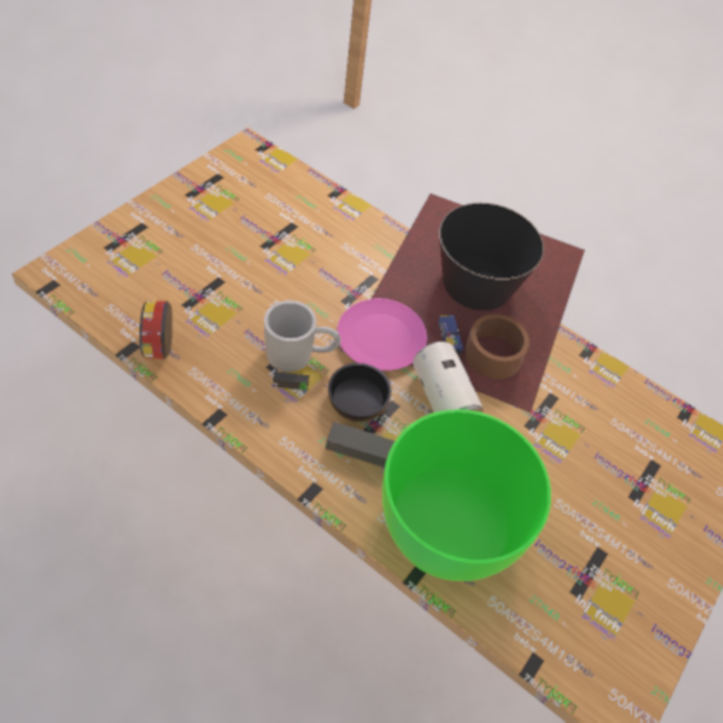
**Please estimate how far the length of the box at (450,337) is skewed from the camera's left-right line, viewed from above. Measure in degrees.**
82 deg

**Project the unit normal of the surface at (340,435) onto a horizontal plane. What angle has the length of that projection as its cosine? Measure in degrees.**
89 deg

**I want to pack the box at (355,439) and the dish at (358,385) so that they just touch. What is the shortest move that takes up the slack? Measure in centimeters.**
1.6 cm

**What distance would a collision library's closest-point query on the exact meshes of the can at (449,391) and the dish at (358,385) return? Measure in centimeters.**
4.5 cm

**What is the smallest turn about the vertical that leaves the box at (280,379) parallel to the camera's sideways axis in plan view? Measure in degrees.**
4 deg

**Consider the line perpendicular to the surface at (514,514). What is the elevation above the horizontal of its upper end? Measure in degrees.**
23 deg

